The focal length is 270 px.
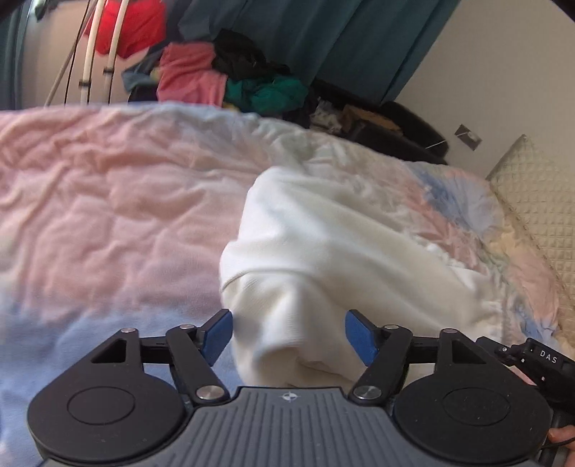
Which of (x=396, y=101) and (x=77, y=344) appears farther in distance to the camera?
(x=396, y=101)

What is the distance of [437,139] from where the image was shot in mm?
1322

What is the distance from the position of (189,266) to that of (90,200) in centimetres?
15.4

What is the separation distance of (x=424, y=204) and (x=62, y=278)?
0.775 m

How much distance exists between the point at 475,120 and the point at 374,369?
1687 mm

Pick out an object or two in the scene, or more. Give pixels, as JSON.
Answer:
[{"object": "red cloth", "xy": [129, 25]}, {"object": "white knitted garment", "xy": [323, 244]}, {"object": "quilted cream pillow", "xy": [535, 201]}]

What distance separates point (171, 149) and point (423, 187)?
0.700 meters

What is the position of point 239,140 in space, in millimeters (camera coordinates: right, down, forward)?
(-84, -193, 434)

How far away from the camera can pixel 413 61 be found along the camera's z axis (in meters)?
1.359

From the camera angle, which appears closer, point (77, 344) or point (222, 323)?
point (222, 323)

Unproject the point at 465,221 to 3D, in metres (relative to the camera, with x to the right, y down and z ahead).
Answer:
(0.591, -0.106, 0.762)

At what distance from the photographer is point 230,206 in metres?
0.343

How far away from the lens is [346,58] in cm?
128.3

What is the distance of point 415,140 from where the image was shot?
1.380 metres

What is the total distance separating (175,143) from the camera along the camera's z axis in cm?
35.9

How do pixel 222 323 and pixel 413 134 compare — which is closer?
pixel 222 323

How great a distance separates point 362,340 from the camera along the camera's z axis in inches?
4.54

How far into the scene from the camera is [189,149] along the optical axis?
367 millimetres
